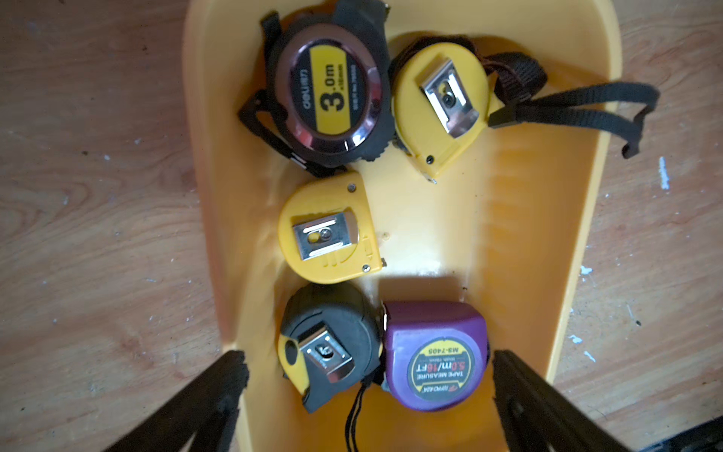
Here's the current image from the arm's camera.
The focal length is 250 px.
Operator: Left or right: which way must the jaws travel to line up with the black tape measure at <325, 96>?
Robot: left
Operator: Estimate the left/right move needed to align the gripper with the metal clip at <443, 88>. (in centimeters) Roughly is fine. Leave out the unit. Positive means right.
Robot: +4
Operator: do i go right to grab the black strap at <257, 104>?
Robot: nope
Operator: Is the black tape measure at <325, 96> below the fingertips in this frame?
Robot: nope
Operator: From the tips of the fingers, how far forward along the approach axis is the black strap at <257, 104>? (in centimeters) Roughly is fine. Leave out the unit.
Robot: 6
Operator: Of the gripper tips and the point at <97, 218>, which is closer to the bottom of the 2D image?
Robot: the gripper tips
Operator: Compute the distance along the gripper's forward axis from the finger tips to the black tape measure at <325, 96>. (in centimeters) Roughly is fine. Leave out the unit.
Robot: 6
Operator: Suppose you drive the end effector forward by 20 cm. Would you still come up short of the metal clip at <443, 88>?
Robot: nope
